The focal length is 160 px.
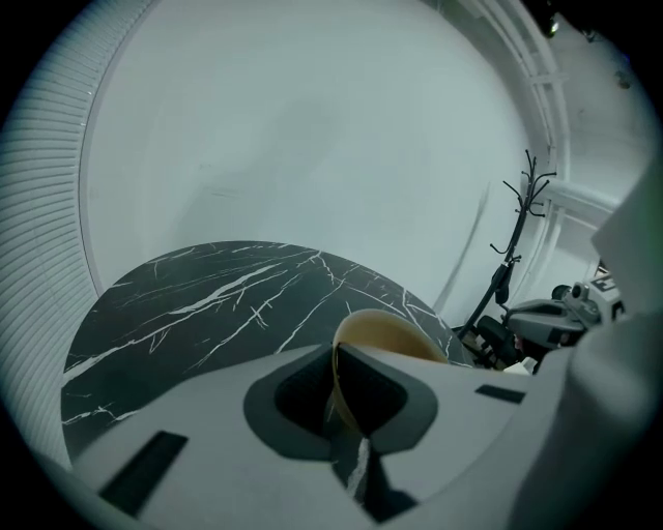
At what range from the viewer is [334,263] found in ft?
1.90

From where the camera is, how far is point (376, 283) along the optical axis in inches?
20.37

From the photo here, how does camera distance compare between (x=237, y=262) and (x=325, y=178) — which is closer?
(x=237, y=262)

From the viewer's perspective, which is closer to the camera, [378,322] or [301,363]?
[301,363]

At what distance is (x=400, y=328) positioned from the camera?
0.14 meters

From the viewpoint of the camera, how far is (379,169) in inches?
23.86

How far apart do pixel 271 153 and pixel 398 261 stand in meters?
0.79

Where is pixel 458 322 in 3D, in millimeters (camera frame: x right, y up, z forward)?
(1427, -644, 1408)

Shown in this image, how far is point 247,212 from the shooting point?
0.55 m

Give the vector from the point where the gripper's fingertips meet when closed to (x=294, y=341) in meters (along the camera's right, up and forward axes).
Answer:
(-0.063, -0.063, 0.111)

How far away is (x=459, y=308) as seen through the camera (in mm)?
1281

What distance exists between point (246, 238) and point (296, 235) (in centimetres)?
21.0

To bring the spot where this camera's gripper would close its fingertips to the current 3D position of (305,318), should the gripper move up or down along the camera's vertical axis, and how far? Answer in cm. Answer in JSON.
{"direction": "down", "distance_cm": 4.4}

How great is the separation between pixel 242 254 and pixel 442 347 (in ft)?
1.91

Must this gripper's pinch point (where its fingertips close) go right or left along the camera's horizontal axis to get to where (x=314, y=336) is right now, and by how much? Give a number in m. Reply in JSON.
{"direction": "left", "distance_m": 0.035}

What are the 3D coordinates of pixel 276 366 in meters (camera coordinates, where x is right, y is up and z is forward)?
(-0.028, -0.053, 0.070)

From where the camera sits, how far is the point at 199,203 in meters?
0.47

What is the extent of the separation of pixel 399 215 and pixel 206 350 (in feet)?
2.73

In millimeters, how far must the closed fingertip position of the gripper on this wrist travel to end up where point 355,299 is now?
279

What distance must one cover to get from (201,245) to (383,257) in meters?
0.78

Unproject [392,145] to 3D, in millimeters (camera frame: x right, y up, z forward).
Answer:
(273, 536, 570)

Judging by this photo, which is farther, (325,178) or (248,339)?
(325,178)

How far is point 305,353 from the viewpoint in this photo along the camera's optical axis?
91 mm

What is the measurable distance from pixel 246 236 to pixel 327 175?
0.41 metres

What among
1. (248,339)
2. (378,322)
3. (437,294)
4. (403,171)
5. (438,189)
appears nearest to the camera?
(378,322)

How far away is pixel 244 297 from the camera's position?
0.27 m

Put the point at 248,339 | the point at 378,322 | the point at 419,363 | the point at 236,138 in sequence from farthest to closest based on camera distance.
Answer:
1. the point at 236,138
2. the point at 248,339
3. the point at 378,322
4. the point at 419,363
